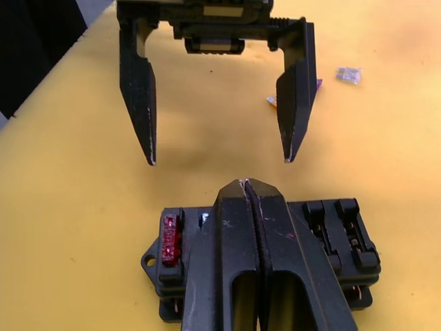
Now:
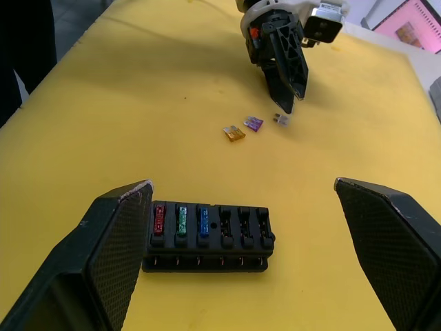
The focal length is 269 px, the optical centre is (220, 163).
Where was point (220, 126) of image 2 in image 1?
[261, 97]
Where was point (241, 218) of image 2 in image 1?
[310, 220]
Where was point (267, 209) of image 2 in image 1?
[354, 200]
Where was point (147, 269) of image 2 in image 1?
[169, 318]
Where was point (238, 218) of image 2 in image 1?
[306, 221]
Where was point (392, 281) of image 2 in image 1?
on the gripper
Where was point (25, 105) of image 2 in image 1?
[19, 112]
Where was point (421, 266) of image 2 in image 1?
on the gripper
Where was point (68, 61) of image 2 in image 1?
[71, 58]
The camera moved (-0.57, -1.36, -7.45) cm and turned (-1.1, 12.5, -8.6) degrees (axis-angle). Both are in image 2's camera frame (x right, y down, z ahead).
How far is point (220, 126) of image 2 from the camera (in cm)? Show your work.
Match in image 1: (261, 97)
Lens distortion: small
Without the rotation = (261, 97) rotated by (1.1, -12.5, 8.6) degrees = (212, 95)
Shift in y = 95 - 126 = -31 px
Pixels from centre = 95 - 163 = -68 px
Depth = (focal length × move down - pixels from centre × move ahead) / shift = (269 × (-1.36) - (-68) × (-7.45)) / (-31) = (-365.84 - 506.6) / (-31) = -872.44 / (-31) = 28.1 cm
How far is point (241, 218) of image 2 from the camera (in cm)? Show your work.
Match in image 1: (310, 220)
Lens distortion: small
Without the rotation = (310, 220) rotated by (1.1, -12.5, 8.6) degrees = (240, 220)
Shift in y = 220 - 218 = 2 px, too small to triangulate
Depth ≈ 19.4 cm
